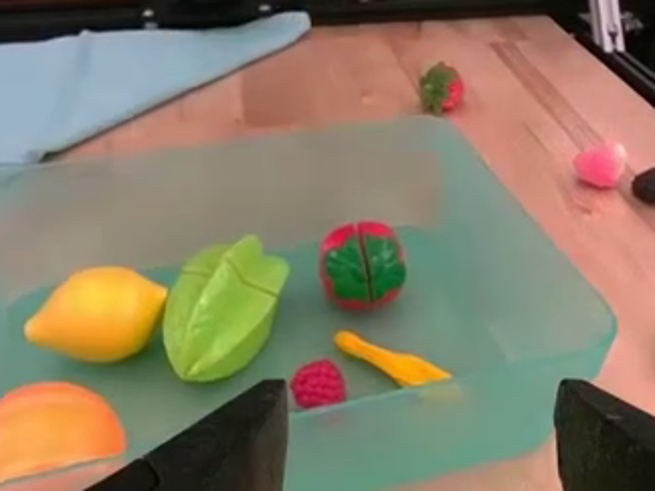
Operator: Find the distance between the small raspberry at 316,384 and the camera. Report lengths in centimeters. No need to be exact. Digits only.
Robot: 27
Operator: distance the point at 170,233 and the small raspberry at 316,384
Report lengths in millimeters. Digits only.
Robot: 140
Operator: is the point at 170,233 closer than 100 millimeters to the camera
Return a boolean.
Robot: False
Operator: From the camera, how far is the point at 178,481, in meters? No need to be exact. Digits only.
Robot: 0.07
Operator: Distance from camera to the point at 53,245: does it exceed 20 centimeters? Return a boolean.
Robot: True
